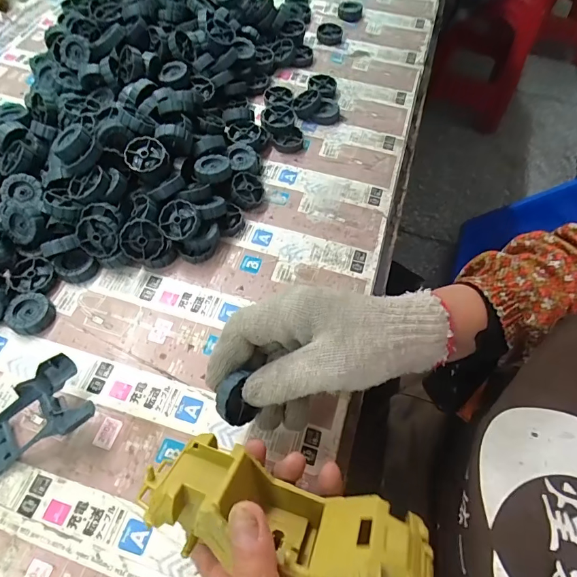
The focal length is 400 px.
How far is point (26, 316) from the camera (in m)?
0.359
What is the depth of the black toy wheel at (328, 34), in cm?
55.6
